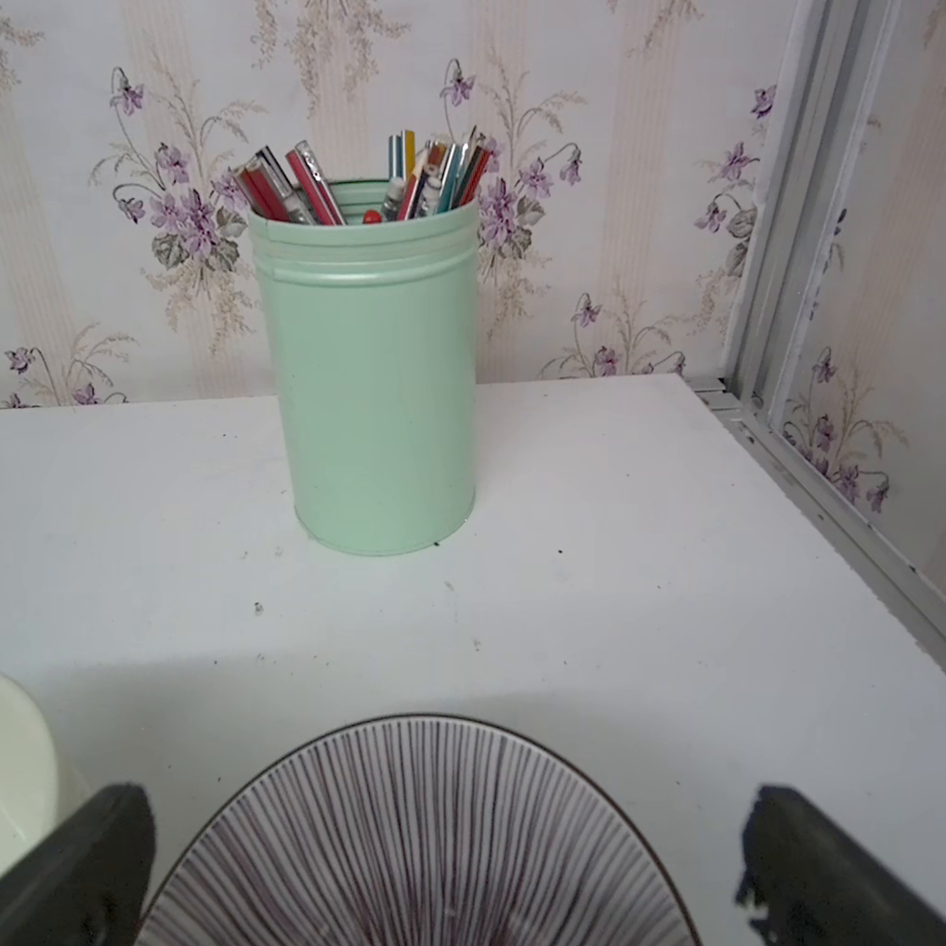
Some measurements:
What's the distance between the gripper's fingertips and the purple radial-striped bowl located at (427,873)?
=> I'd put it at 0.086 m.
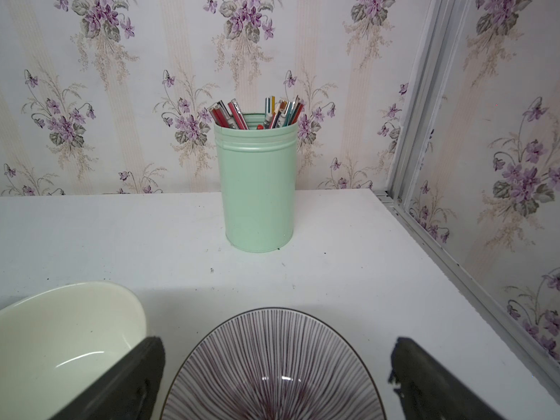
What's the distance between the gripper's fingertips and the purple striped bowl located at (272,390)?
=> I'd put it at 0.097 m.
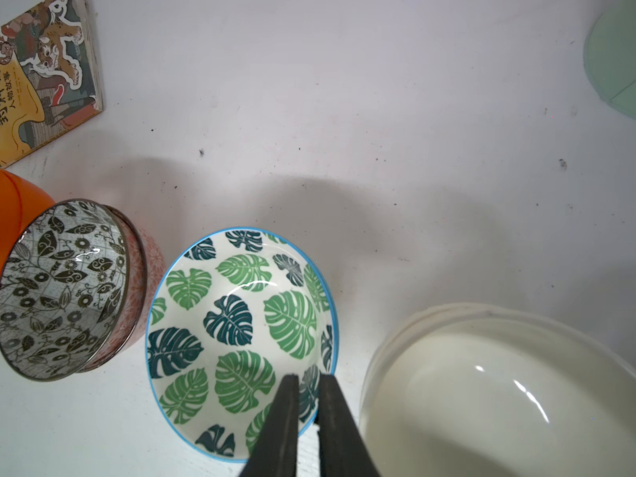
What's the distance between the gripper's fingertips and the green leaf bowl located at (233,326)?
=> I'd put it at 0.123 m.
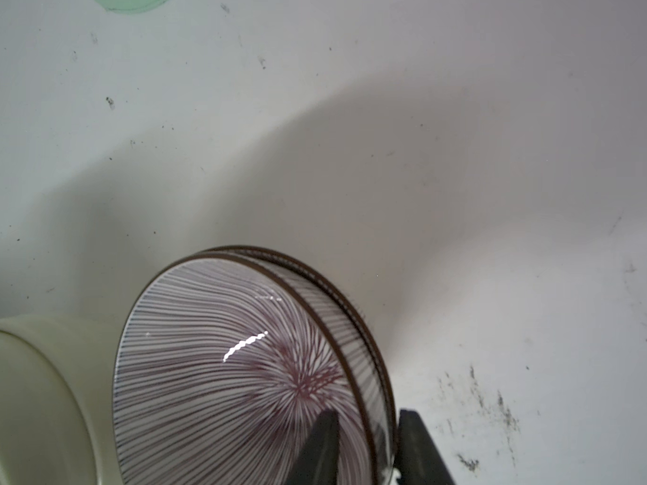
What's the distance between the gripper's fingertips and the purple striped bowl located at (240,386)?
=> I'd put it at 0.067 m.
